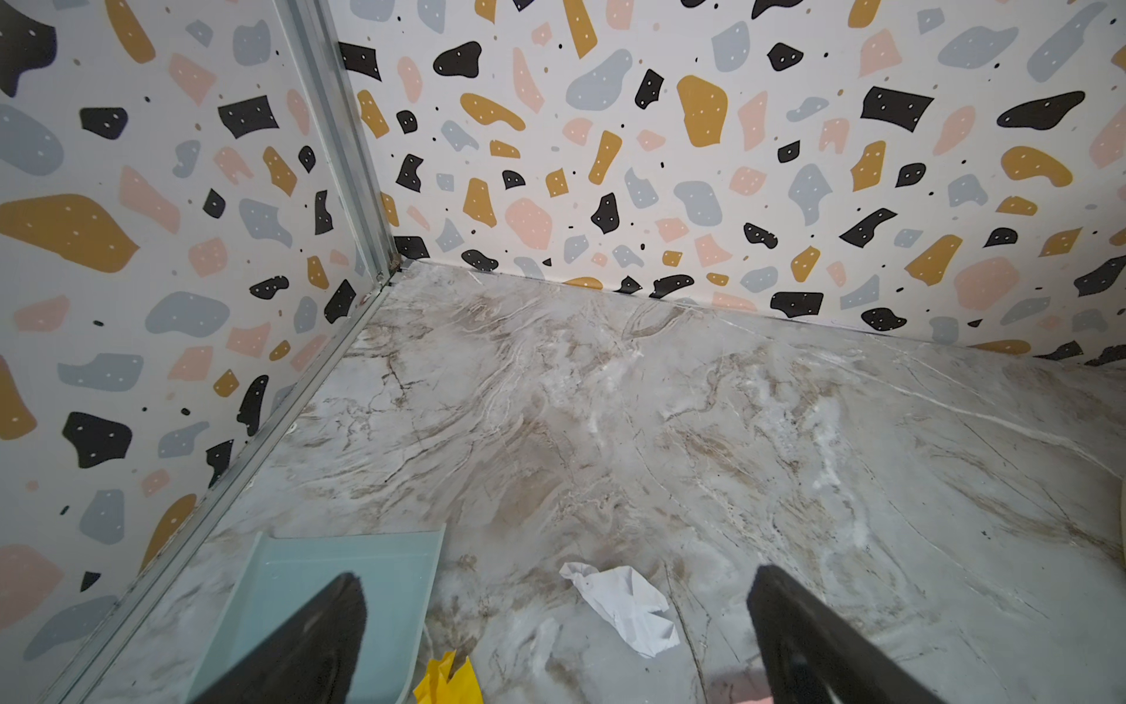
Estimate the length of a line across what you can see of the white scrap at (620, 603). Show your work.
True size: about 3.5 cm
Edges: (604, 619), (646, 579)
Size in the image = sqrt((646 - 604)^2 + (619 - 579)^2) = 58 px
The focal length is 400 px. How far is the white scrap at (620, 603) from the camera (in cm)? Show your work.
Distance from the camera = focal length * true size / size in the image = 400 * 3.5 / 58 = 24.1 cm
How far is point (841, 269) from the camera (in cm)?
44.3
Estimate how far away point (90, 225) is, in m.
0.25
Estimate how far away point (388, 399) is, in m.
0.37
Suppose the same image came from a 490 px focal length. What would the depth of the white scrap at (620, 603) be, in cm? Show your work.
Distance from the camera = focal length * true size / size in the image = 490 * 3.5 / 58 = 29.6 cm
